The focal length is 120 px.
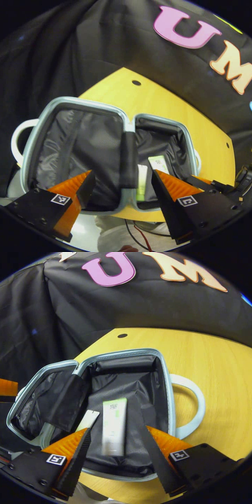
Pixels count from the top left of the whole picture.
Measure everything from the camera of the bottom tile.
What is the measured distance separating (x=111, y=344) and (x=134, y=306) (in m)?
0.28

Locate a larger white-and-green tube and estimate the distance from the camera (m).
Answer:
(114,425), 0.201 m

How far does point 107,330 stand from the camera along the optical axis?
695mm

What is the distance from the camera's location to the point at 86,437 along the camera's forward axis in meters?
0.11

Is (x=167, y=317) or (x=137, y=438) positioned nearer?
(x=137, y=438)

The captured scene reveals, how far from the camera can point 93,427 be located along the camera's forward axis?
0.734 feet

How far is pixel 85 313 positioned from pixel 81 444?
2.658 feet

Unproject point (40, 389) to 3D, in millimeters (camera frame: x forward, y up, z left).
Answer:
(316, -45, 309)

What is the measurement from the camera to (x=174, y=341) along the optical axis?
441 millimetres

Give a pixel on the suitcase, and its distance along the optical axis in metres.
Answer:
[158, 357], 0.268 metres

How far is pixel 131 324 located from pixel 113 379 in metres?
0.47

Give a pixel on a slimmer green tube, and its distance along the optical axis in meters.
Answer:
(88, 420), 0.227 meters

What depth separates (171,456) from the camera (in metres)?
0.06

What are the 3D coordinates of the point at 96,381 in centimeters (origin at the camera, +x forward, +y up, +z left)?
(33.5, -1.4, 9.0)

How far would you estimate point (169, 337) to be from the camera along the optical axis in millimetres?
478

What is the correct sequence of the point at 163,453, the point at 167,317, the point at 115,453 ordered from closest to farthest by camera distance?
the point at 163,453 < the point at 115,453 < the point at 167,317

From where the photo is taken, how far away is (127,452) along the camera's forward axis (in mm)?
164

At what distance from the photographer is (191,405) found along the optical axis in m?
0.23

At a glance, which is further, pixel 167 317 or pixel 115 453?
pixel 167 317

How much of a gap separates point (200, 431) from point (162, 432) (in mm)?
138
